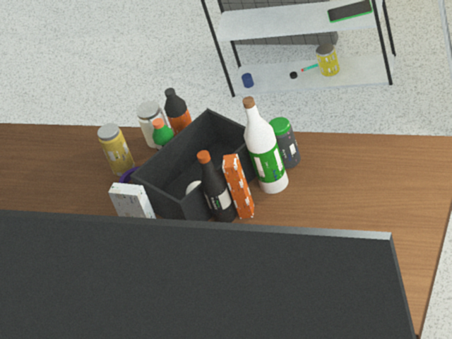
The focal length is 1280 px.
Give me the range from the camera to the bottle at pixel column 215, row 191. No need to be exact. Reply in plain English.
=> It's 11 feet away.
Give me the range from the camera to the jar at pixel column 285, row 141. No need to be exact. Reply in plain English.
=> It's 11 feet away.
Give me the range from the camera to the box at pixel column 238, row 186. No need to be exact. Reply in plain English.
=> It's 11 feet away.
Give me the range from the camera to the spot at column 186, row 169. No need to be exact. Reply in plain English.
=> It's 12 feet away.
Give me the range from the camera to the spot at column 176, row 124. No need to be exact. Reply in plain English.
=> It's 12 feet away.
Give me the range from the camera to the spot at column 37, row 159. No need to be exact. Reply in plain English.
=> It's 12 feet away.
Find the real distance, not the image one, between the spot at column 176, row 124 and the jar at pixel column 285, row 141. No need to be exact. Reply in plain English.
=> Looks like 1 foot.
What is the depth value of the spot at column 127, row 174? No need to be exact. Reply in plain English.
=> Roughly 12 feet from the viewpoint.
